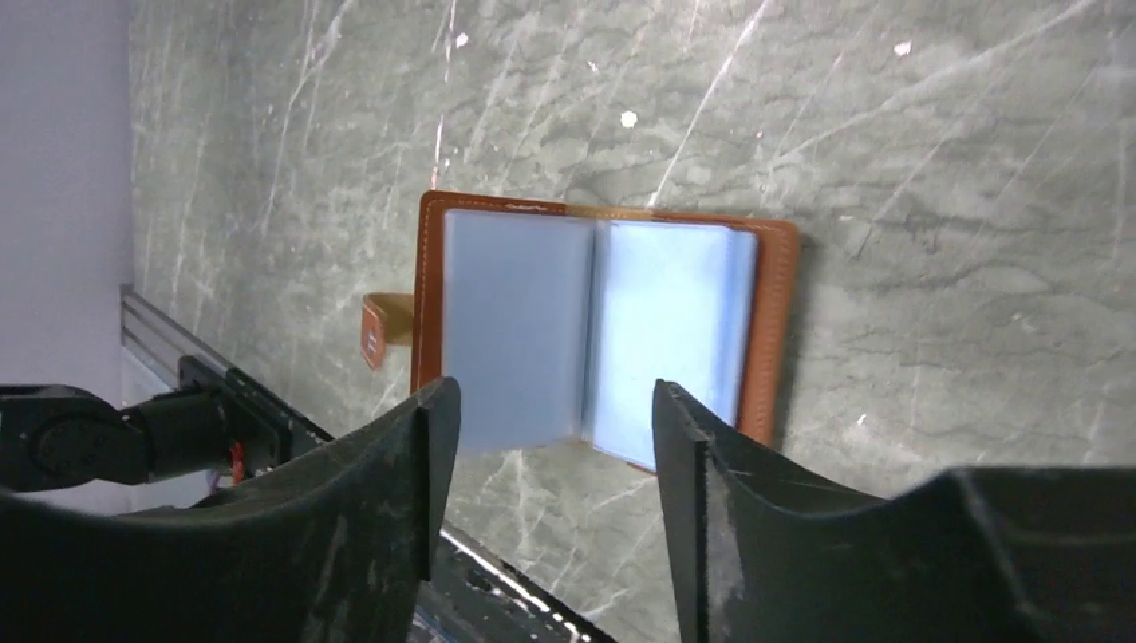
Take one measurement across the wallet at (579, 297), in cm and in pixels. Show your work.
Physical span ≈ 9.9 cm
Edge pixels: (568, 440), (587, 206)
Span in the image = sqrt((587 - 568)^2 + (440 - 206)^2) = 235 px
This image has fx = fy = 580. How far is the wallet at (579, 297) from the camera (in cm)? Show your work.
Depth = focal length * physical span / span in the image = 580 * 9.9 / 235 = 24.4 cm
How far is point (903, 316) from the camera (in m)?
0.180
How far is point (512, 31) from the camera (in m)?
0.267
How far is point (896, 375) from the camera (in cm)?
18.2
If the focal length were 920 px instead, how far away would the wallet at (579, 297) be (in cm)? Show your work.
Depth = focal length * physical span / span in the image = 920 * 9.9 / 235 = 38.8 cm
